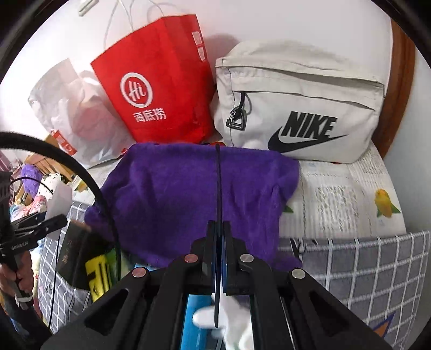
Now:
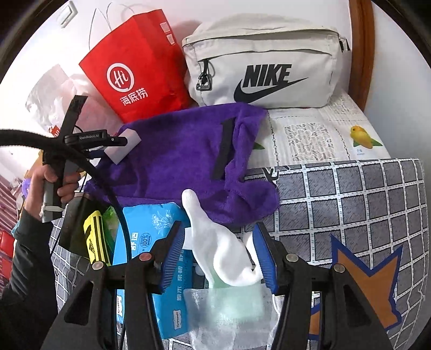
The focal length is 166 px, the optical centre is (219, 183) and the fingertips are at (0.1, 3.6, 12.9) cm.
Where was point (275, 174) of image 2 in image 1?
[302, 248]
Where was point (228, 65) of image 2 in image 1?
[270, 106]
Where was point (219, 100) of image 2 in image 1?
[250, 143]
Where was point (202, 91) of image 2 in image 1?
[232, 129]
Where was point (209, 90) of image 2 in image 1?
[241, 130]
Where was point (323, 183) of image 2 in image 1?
[344, 261]
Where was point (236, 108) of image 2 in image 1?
[269, 160]
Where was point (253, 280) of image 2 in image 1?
out of view
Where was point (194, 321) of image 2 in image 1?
out of view
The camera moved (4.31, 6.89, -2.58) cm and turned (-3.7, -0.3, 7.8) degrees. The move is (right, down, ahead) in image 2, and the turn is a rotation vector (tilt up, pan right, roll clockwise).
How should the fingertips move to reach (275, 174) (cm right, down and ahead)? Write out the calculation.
Match in image 1: (302, 248)
Lens distortion: too large to triangulate
Depth by eye ≈ 21.2 cm
Right of the camera ≈ 7.5 cm
Down from the camera ≈ -1.2 cm
From the fingertips = (right, down, depth) − fingertips = (7.5, -1.2, 21.2) − (0.1, 3.6, 12.9) = (7.4, -4.8, 8.3) cm
Between the fingers? no
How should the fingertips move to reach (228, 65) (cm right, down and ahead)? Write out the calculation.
Match in image 1: (270, 106)
Lens distortion: large, but it has little effect on this depth
Without the rotation = (270, 106) rotated by (3.7, 0.3, -7.8) degrees = (261, 86)
Shift in x = 261 − 228 = 33 px
Pixels from centre = 261 − 219 = 42 px
Depth = (focal length × move right − pixels from centre × move ahead) / shift = (166 × 4.31 − 42 × (-2.58)) / 33 = (715.46 − (-108.36)) / 33 = 823.82 / 33 = 25.0 cm
Right of the camera ≈ 1.8 cm
Down from the camera ≈ -21.7 cm
From the fingertips = (right, down, depth) − fingertips = (1.8, -21.7, 25.0) − (0.1, 3.6, 12.9) = (1.7, -25.3, 12.1) cm
Between the fingers? no
